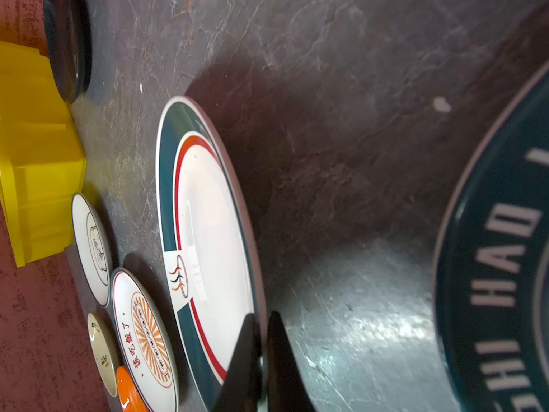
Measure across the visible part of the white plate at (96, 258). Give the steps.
Physical span ≈ 16.9 cm
Edges: (79, 193), (107, 301)
Apparent span = √((107 - 79)² + (301 - 193)²) = 112 px
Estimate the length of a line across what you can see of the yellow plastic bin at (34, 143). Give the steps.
Physical span ≈ 40.1 cm
Edges: (12, 44), (59, 251)
Apparent span = √((59 - 12)² + (251 - 44)²) = 212 px
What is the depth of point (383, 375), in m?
0.113
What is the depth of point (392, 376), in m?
0.110
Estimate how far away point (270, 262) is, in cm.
15.0
